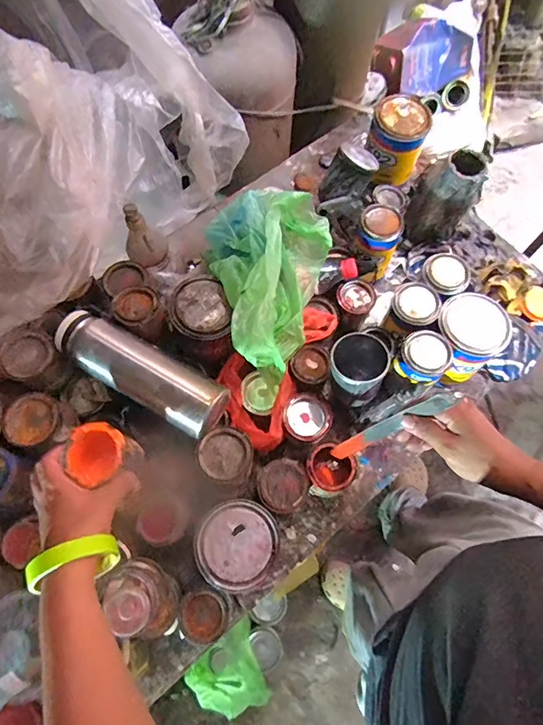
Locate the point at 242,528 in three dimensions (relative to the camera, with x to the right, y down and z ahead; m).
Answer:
(-0.036, 0.206, 0.549)

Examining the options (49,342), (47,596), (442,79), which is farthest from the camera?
(442,79)

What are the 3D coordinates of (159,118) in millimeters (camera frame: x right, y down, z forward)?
(-194, -425, 767)

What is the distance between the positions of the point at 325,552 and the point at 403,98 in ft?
3.852

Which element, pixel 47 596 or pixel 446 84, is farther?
pixel 446 84

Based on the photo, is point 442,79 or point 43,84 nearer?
point 43,84

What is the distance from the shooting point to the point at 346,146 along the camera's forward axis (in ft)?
2.500

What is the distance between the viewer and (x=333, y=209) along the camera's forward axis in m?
0.785

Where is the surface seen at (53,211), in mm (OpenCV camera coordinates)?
(-320, -221, 648)

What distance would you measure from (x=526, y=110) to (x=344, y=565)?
2.165 meters

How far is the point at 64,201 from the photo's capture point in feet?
2.181

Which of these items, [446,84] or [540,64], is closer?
[446,84]

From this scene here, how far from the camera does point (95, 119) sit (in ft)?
2.394

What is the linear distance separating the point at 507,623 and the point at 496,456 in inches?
7.14

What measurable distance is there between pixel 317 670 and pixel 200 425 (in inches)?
40.70

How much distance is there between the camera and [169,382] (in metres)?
0.584

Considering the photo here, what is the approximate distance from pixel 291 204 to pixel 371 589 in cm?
56.6

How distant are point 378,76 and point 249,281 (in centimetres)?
100.0

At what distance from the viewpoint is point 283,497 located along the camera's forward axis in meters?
0.636

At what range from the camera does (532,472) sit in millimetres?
450

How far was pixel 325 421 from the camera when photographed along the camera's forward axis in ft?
2.190

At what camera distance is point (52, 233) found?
65.1cm

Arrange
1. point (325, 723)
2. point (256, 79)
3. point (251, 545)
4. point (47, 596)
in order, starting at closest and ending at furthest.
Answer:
1. point (47, 596)
2. point (251, 545)
3. point (256, 79)
4. point (325, 723)
